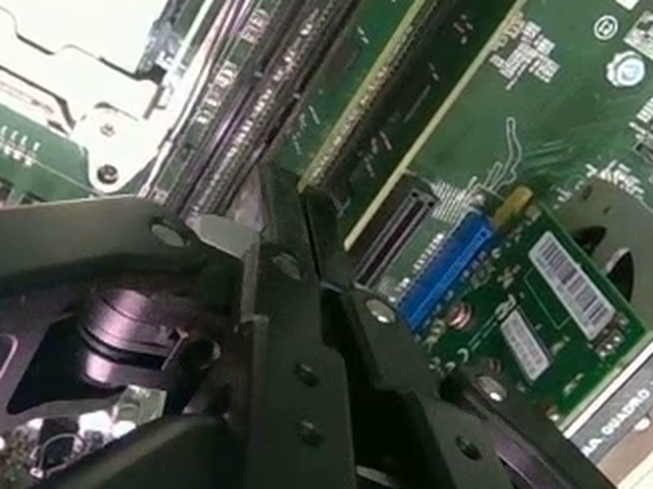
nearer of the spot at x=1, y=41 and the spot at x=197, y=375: spot at x=197, y=375
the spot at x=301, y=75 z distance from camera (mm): 184
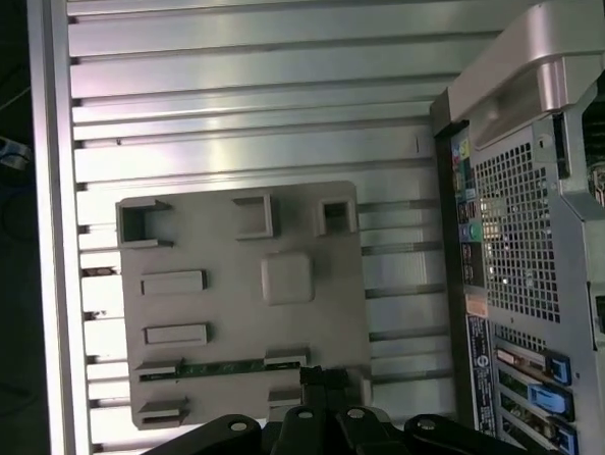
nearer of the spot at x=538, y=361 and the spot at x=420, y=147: spot at x=538, y=361
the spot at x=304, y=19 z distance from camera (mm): 386
